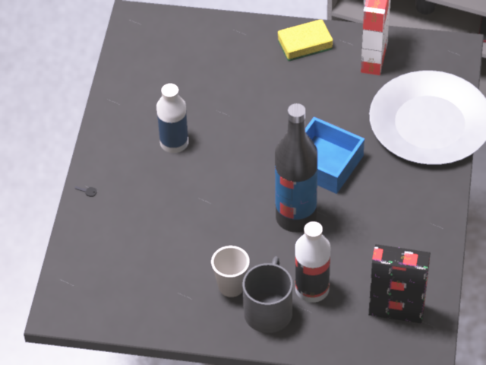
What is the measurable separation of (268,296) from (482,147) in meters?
1.24

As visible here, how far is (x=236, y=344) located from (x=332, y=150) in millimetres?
469

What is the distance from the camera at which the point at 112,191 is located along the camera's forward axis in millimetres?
3193

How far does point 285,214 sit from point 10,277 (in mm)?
1030

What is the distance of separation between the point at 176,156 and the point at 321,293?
429 mm

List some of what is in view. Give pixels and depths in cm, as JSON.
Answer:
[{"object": "bottle", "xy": [295, 174], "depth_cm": 299.0}, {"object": "sponge", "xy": [304, 40], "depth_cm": 338.0}]

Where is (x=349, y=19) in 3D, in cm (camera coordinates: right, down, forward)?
(26.3, -40.2, 418.9)

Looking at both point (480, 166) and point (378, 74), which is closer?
point (378, 74)

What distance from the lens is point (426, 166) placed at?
10.543ft

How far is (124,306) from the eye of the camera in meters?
3.03

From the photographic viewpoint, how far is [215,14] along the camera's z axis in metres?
3.47

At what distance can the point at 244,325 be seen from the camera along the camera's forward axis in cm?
300.2

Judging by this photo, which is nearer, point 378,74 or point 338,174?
point 338,174

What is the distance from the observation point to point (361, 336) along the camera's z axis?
2982 mm

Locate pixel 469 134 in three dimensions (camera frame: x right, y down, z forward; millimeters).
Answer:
(433, -91, 3248)

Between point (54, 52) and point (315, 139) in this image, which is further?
point (54, 52)

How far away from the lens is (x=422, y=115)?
3287 millimetres

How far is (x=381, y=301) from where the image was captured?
2967 millimetres
